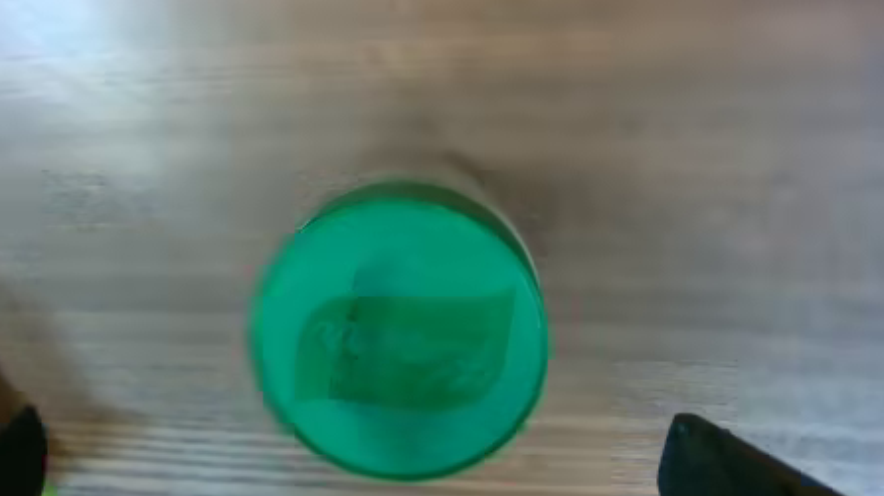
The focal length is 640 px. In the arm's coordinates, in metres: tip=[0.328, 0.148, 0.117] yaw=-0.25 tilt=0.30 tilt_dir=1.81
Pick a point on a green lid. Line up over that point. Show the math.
Green lid: at (400, 319)
Going straight down, the gripper lands at: (380, 341)
Error right in the image ≈ 0.004 m
Error up in the image ≈ 0.005 m
Image right, in the arm's axes = (cos(yaw), sin(yaw)) = (cos(-0.25), sin(-0.25)) = (0.969, -0.247)
Image up, in the arm's axes = (-sin(yaw), cos(yaw)) = (0.247, 0.969)
Move = error right × image right + error up × image up = 0.004 × (0.969, -0.247) + 0.005 × (0.247, 0.969) = (0.005, 0.004) m
Goal = tip + move = (0.328, 0.148) + (0.005, 0.004) = (0.333, 0.152) m
Length of the move = √(0.005² + 0.004²) = 0.006 m
Lined up already (within 0.02 m)? 0.006 < 0.02, so yes
